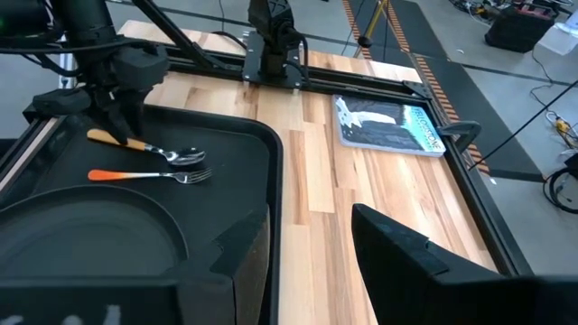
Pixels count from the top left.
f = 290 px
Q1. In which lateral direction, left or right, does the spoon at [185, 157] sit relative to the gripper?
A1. left

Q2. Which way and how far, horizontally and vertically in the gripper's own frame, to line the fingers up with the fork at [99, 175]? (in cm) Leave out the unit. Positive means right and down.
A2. (-28.1, 10.7)

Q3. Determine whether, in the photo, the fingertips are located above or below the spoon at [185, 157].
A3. below

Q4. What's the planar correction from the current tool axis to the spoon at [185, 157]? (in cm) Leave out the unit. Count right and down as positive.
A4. (-17.3, 9.8)

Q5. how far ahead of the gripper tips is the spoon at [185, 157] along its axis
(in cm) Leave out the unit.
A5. 34.3

